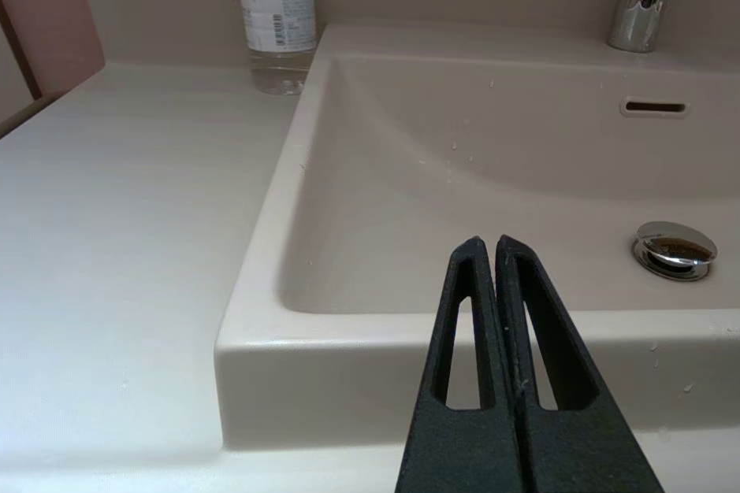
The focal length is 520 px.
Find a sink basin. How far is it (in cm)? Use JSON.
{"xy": [470, 135], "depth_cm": 47.8}
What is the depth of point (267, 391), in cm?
18.5
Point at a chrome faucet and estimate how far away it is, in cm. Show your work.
Position in the image: (624, 33)
Endpoints: (615, 11), (659, 22)
Apparent size = sqrt((659 - 615)^2 + (22 - 11)^2) = 45 px
Physical size ≈ 4.4 cm
Distance from the camera = focal length * physical size / apparent size = 520 * 4.4 / 45 = 50.8 cm
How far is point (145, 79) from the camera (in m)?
0.49
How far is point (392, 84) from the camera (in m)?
0.45
